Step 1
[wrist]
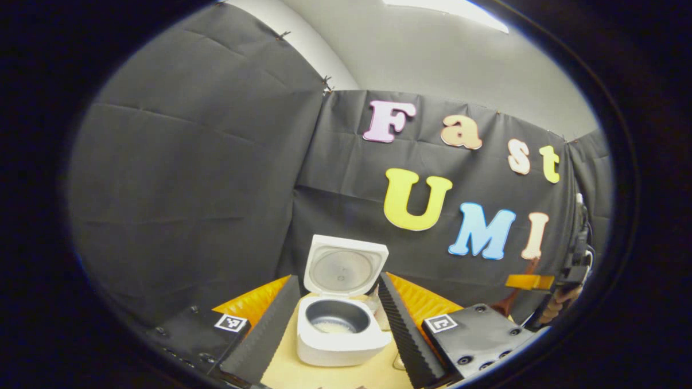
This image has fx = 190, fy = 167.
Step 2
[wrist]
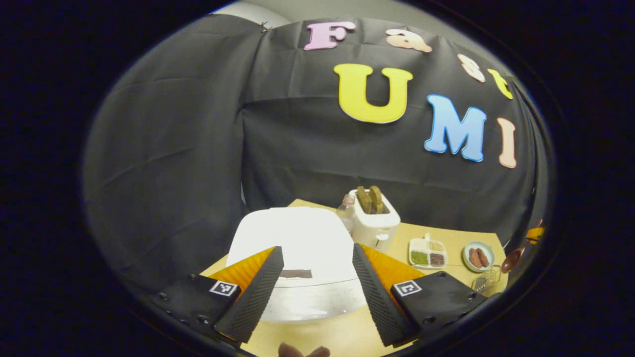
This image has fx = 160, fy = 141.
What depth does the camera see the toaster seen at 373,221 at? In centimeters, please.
41.5 cm
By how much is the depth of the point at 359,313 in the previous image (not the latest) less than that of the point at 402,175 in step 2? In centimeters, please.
13.6 cm
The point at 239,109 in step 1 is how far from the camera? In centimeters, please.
64.4 cm
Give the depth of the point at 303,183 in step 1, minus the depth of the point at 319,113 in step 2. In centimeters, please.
48.1 cm
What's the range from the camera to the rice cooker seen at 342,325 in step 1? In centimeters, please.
50.2 cm
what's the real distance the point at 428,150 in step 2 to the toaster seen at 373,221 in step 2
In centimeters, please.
46.3 cm
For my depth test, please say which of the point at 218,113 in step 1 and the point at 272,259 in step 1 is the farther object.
the point at 272,259 in step 1
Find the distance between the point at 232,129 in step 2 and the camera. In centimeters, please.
75.5 cm
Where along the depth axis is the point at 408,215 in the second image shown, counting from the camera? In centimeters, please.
69.3 cm
